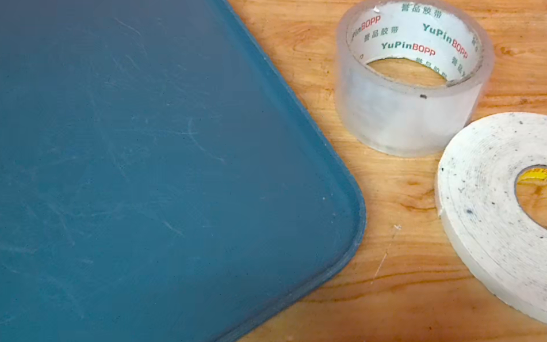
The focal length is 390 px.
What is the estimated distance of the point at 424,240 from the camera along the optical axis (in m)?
0.190

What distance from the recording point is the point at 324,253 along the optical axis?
0.626 feet

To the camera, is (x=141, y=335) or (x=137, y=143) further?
(x=137, y=143)

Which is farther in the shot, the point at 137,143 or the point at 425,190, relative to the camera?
the point at 137,143

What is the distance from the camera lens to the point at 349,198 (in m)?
0.205

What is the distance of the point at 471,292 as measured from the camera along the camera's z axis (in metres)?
0.172

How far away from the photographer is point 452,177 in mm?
198

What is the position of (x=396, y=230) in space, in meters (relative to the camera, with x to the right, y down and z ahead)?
(0.064, 0.029, 0.195)

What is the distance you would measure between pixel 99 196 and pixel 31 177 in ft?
0.123

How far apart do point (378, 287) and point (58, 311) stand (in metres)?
0.136

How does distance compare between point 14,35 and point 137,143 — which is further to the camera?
point 14,35

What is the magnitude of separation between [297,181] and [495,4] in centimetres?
25.0

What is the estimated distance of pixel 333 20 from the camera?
0.304m

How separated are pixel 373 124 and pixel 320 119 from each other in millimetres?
39

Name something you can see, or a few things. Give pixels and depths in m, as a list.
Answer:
- blue tray (26, 143): 0.242 m

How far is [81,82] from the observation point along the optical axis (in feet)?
0.886

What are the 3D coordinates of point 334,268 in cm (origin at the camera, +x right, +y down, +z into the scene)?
(3.0, 4.3, 18.4)

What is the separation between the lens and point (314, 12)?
0.311 meters
